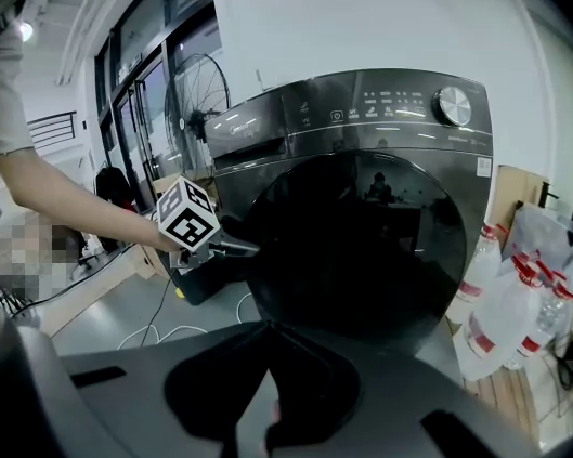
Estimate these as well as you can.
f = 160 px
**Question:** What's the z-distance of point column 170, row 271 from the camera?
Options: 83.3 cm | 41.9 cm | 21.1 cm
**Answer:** 83.3 cm

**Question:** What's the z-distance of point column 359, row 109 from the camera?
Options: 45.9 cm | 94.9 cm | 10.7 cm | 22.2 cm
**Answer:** 22.2 cm

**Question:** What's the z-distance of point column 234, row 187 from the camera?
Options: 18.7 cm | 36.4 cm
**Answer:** 36.4 cm

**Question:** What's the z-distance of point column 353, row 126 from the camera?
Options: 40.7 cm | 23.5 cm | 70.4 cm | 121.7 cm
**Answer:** 23.5 cm

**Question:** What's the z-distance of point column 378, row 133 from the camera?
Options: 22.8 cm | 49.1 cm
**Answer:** 22.8 cm

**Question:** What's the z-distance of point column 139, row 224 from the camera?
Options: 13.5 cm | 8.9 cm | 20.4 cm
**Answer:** 20.4 cm

